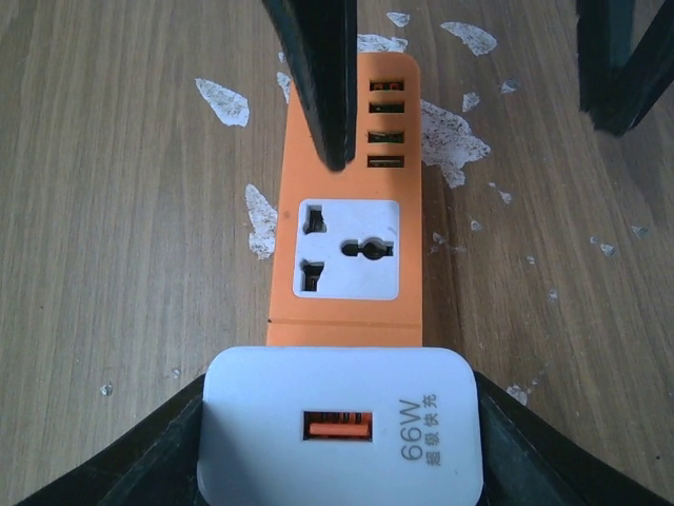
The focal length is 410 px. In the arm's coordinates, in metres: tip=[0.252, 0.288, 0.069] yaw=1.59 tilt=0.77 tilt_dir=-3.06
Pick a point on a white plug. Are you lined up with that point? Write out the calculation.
White plug: pixel (308, 426)
Where the gripper would land, going straight down: (340, 396)
Gap right in the picture ~ -0.004 m
Gap up in the picture ~ -0.005 m
Picture right, in the arm's axes = (cos(yaw), sin(yaw)) = (cos(1.59), sin(1.59)) = (-0.019, 1.000)
Picture up, in the arm's axes = (-sin(yaw), cos(yaw)) = (-1.000, -0.019)
Move = gap right * picture right + gap up * picture up = -0.004 * (-0.019, 1.000) + (-0.005) * (-1.000, -0.019) = (0.005, -0.004) m
Target = tip + move = (0.252, 0.288) + (0.005, -0.004) = (0.257, 0.284) m
Length of the move = sqrt(0.005**2 + (-0.004)**2) = 0.006 m
Lined up (within 0.02 m)? 0.006 < 0.02, so yes
